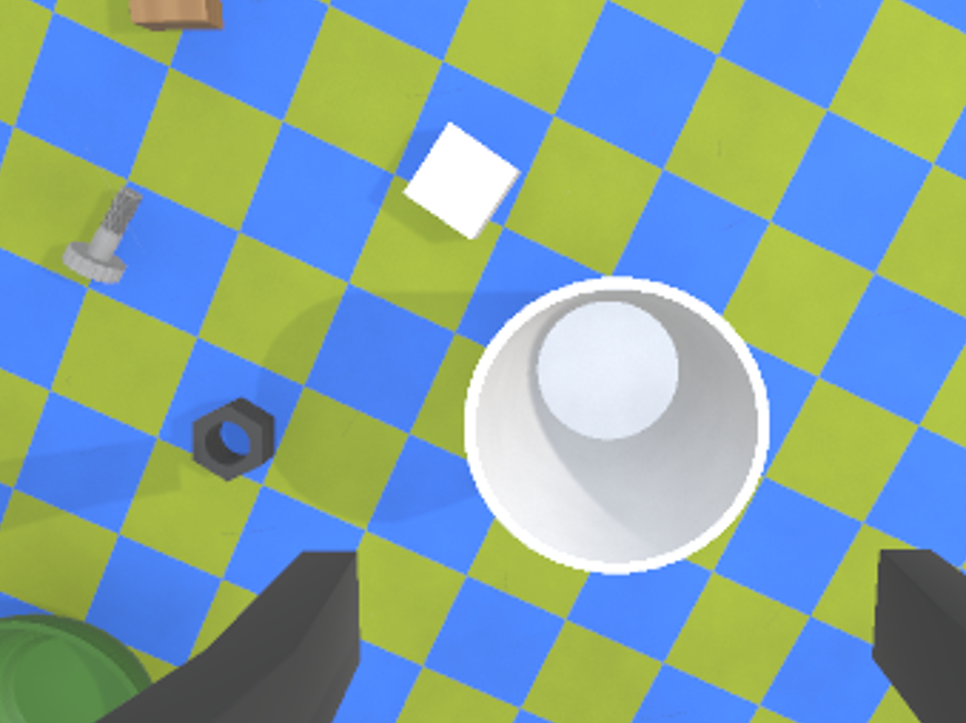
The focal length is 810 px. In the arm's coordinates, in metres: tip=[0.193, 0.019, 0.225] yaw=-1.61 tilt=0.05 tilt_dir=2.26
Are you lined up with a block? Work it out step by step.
Block: pixel (463, 180)
Spot straight below the gripper: (598, 366)
Error right in the picture ≈ -0.048 m
Error up in the picture ≈ 0.067 m
Picture right, in the arm's axes = (cos(yaw), sin(yaw)) = (cos(-1.61), sin(-1.61)) = (-0.039, -0.999)
Picture up, in the arm's axes = (-sin(yaw), cos(yaw)) = (0.999, -0.039)
Move = error right × picture right + error up × picture up = -0.048 × (-0.039, -0.999) + 0.067 × (0.999, -0.039) = (0.069, 0.045) m
Goal = tip + move = (0.193, 0.019) + (0.069, 0.045) = (0.262, 0.064) m
Length of the move = √(0.069² + 0.045²) = 0.082 m
Lined up (within 0.02 m)? 0.082 ≥ 0.02, so no
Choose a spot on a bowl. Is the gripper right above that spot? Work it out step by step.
Bowl: pixel (7, 701)
Spot straight below the gripper: (598, 366)
Error right in the picture ≈ -0.237 m
Error up in the picture ≈ -0.140 m
Picture right, in the arm's axes = (cos(yaw), sin(yaw)) = (cos(-1.61), sin(-1.61)) = (-0.039, -0.999)
Picture up, in the arm's axes = (-sin(yaw), cos(yaw)) = (0.999, -0.039)
Move = error right × picture right + error up × picture up = -0.237 × (-0.039, -0.999) + (-0.140) × (0.999, -0.039) = (-0.131, 0.242) m
Goal = tip + move = (0.193, 0.019) + (-0.131, 0.242) = (0.062, 0.261) m
Length of the move = √((-0.131)² + 0.242²) = 0.275 m
Lined up (within 0.02 m)? 0.275 ≥ 0.02, so no
